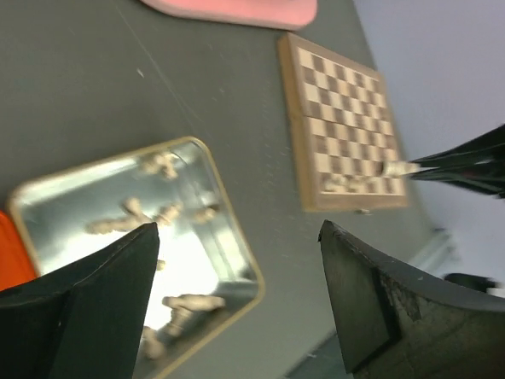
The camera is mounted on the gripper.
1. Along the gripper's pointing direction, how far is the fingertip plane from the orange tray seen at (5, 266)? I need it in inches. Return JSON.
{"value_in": 1.5}
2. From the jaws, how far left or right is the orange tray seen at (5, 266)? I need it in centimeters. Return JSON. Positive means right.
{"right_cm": -18.6}
